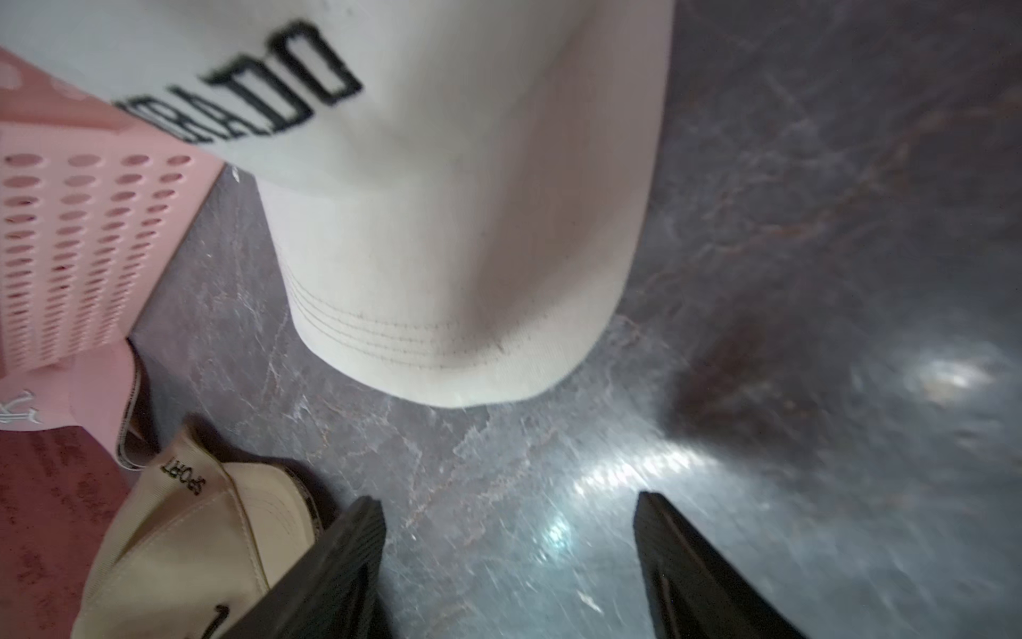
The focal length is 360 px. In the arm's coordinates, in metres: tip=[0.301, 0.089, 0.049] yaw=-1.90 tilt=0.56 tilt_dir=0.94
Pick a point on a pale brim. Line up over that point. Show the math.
Pale brim: pixel (455, 276)
Spot straight below the gripper: (564, 435)
Error right in the image: about -0.036 m
Error up in the image: about 0.051 m
Image right, in the arm's axes = (cos(yaw), sin(yaw)) = (cos(-1.90), sin(-1.90)) = (-0.323, -0.946)
Image up, in the arm's axes = (-sin(yaw), cos(yaw)) = (0.946, -0.323)
Move = error right * image right + error up * image up = -0.036 * (-0.323, -0.946) + 0.051 * (0.946, -0.323) = (0.060, 0.018) m
Target = tip + move = (0.301, 0.089) + (0.060, 0.018) = (0.361, 0.107) m
Distance to move = sqrt(0.060^2 + 0.018^2) = 0.063 m
Lined up before the move (within 0.02 m)? 0.063 >= 0.02, so no
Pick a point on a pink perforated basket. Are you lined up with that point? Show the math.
Pink perforated basket: pixel (104, 187)
Spot straight below the gripper: (564, 435)
Error right in the image: about -0.201 m
Error up in the image: about 0.078 m
Image right, in the arm's axes = (cos(yaw), sin(yaw)) = (cos(-1.90), sin(-1.90)) = (-0.323, -0.946)
Image up, in the arm's axes = (-sin(yaw), cos(yaw)) = (0.946, -0.323)
Move = error right * image right + error up * image up = -0.201 * (-0.323, -0.946) + 0.078 * (0.946, -0.323) = (0.139, 0.165) m
Target = tip + move = (0.301, 0.089) + (0.139, 0.165) = (0.440, 0.254) m
Distance to move = sqrt(0.139^2 + 0.165^2) = 0.216 m
Lined up (within 0.02 m)? 0.216 >= 0.02, so no
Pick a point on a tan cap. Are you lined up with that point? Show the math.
Tan cap: pixel (214, 526)
Spot straight below the gripper: (564, 435)
Error right in the image: about -0.237 m
Error up in the image: about -0.132 m
Image right, in the arm's axes = (cos(yaw), sin(yaw)) = (cos(-1.90), sin(-1.90)) = (-0.323, -0.946)
Image up, in the arm's axes = (-sin(yaw), cos(yaw)) = (0.946, -0.323)
Move = error right * image right + error up * image up = -0.237 * (-0.323, -0.946) + (-0.132) * (0.946, -0.323) = (-0.048, 0.267) m
Target = tip + move = (0.301, 0.089) + (-0.048, 0.267) = (0.253, 0.356) m
Distance to move = sqrt((-0.048)^2 + 0.267^2) = 0.271 m
Lined up (within 0.02 m)? 0.271 >= 0.02, so no
